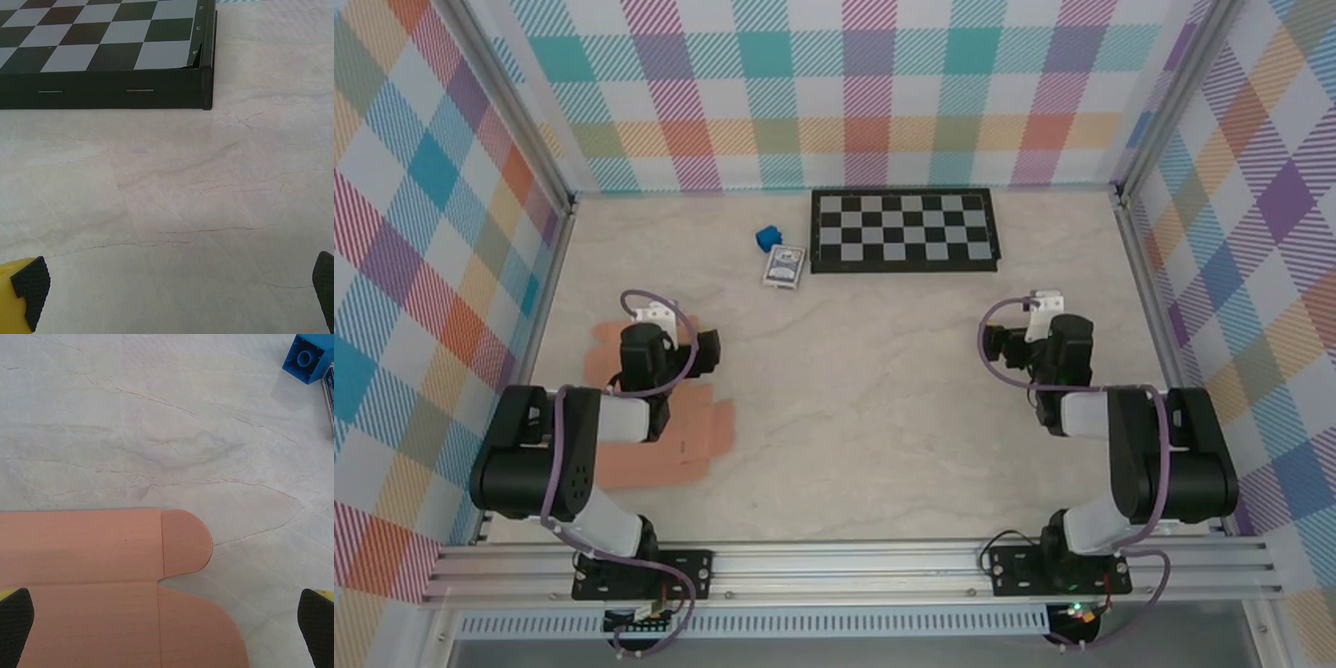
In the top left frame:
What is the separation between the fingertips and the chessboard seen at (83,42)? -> about 0.227 m
